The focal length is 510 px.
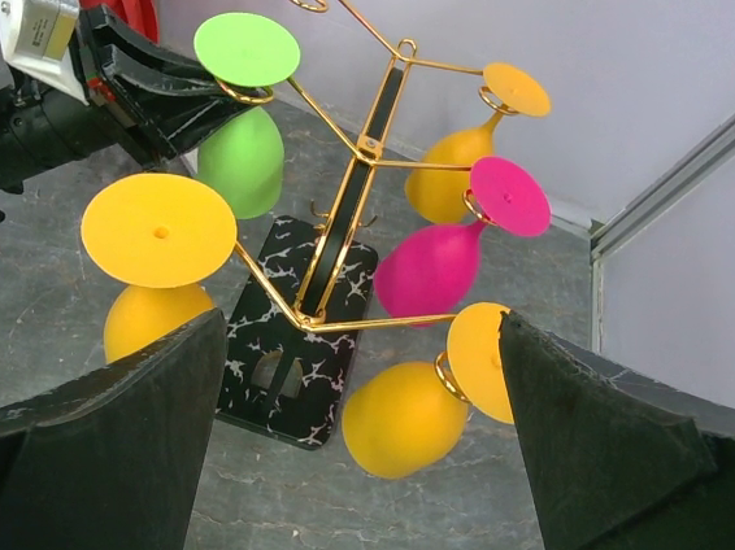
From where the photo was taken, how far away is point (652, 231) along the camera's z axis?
0.749 metres

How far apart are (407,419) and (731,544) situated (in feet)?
0.931

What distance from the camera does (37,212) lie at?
1.856 ft

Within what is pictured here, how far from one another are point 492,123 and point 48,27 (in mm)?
388

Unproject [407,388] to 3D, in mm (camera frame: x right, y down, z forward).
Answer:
(27, 76, 343)

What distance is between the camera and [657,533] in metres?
0.073

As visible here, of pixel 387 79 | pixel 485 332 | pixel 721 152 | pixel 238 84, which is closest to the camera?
pixel 485 332

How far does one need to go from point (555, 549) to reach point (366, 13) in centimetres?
66.5

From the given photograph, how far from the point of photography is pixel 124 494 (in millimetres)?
87

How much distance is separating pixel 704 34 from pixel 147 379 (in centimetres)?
70.4

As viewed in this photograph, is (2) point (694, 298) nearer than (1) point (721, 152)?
Yes

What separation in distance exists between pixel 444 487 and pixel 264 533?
0.194 meters

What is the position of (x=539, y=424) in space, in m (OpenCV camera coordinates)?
(0.039, 0.034, 0.116)

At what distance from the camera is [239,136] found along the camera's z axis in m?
0.410

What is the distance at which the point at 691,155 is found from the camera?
689mm

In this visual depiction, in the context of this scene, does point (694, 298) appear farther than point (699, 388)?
Yes

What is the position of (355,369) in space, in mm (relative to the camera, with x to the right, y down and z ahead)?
(-14, 108, 583)

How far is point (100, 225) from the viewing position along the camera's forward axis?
248 millimetres

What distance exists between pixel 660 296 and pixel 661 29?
33.1 centimetres

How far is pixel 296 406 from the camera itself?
0.522 m

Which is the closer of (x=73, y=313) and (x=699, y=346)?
(x=73, y=313)

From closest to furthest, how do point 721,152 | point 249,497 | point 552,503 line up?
1. point 552,503
2. point 249,497
3. point 721,152

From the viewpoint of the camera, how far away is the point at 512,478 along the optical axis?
57.2cm
